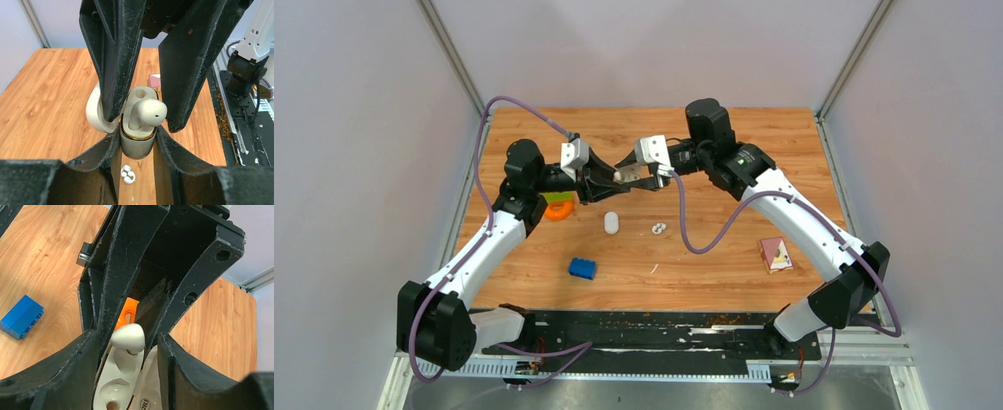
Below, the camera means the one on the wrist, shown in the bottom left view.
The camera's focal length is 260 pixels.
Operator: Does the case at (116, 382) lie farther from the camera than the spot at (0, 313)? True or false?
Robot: false
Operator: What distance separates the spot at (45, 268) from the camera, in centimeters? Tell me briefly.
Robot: The spot at (45, 268) is at a depth of 51.4 cm.
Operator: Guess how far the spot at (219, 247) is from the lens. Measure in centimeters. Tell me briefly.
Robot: The spot at (219, 247) appears at a camera distance of 13.8 cm.
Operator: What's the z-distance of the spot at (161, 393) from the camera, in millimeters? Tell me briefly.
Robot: The z-distance from the camera to the spot at (161, 393) is 130 mm.
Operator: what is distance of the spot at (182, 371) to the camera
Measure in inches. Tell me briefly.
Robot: The z-distance from the camera to the spot at (182, 371) is 3.4 in.
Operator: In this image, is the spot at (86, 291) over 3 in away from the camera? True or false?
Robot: true
